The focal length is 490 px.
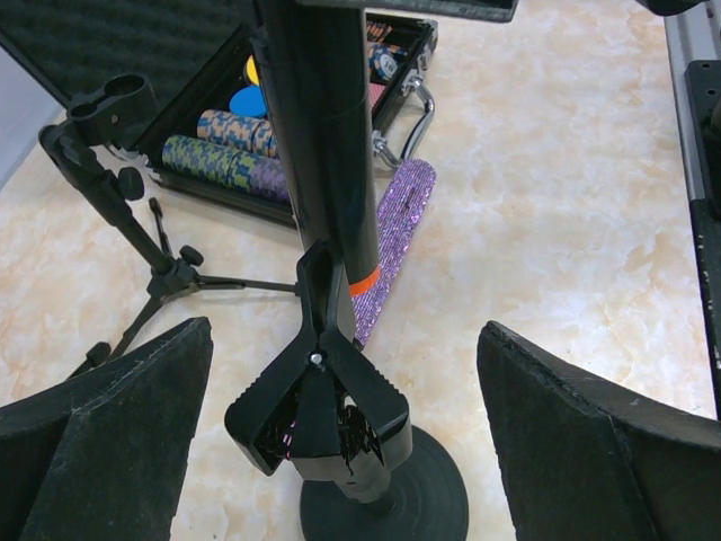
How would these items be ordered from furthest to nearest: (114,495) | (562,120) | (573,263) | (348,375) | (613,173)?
(562,120)
(613,173)
(573,263)
(348,375)
(114,495)

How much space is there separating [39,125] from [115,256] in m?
0.294

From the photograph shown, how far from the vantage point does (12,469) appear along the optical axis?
0.060 meters

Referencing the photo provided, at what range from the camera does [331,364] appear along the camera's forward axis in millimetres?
143

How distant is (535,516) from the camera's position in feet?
0.341

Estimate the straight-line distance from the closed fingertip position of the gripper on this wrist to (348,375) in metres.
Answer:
0.014

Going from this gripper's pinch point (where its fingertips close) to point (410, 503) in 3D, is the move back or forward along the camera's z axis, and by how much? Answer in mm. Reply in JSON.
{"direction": "forward", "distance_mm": 163}

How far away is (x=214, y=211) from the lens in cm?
48.2

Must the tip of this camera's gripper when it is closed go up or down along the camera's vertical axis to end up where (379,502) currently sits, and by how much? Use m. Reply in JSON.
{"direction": "down", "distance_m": 0.125}

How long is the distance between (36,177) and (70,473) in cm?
59.3

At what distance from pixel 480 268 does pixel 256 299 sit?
0.635 ft

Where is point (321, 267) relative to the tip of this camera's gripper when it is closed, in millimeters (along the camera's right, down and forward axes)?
(-7, -20, 20)

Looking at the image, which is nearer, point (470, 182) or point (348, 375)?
point (348, 375)

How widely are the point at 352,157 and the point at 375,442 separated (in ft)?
0.297

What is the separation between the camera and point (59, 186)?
532 mm

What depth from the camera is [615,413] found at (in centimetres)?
8.1

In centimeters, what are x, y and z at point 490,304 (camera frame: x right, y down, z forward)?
(10.4, 2.8, 39.4)

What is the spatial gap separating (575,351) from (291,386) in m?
0.289

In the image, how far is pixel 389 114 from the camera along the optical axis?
19.47 inches

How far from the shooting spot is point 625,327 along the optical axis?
0.372m

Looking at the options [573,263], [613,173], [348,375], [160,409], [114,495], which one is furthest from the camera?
[613,173]

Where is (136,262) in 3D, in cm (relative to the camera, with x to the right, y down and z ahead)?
(-21.6, -0.8, 46.0)

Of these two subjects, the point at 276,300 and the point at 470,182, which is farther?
the point at 470,182

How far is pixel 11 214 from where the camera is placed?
20.36 inches

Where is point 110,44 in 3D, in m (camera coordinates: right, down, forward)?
(-0.245, -0.222, 0.464)

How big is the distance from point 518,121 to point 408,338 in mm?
263
